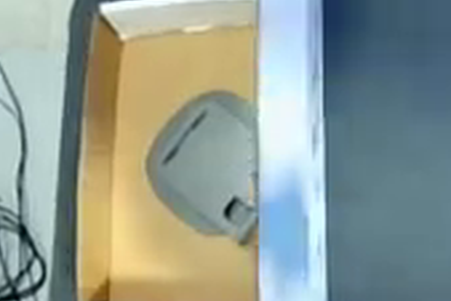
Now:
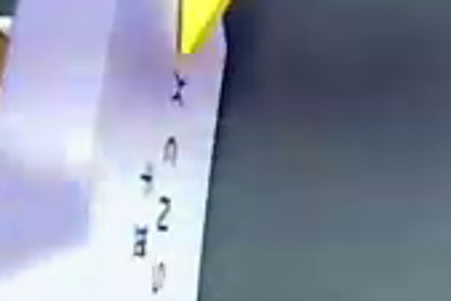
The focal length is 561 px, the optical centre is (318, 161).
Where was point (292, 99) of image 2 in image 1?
[389, 48]
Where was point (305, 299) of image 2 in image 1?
[438, 228]
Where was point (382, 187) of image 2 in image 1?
out of view
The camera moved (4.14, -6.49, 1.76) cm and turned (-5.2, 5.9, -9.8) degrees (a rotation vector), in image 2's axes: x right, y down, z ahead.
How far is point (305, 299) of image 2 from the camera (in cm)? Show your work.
In image 1: (438, 228)
Lens distortion: small
With the camera's turn undone = (438, 228) rotated by (5.2, -5.9, 9.8) degrees = (370, 190)
Shift in y = 190 - 299 = -109 px
Pixels from centre = 190 - 161 = 29 px
Depth = (focal length · move down - pixels from centre · move ahead) / shift = (561 · (-6.49) - 29 · 1.76) / (-109) = (-3640.89 - 51.04) / (-109) = -3691.93 / (-109) = 33.9 cm
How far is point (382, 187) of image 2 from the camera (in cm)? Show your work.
In image 1: out of view, so can't triangulate
Depth ≈ 34.6 cm
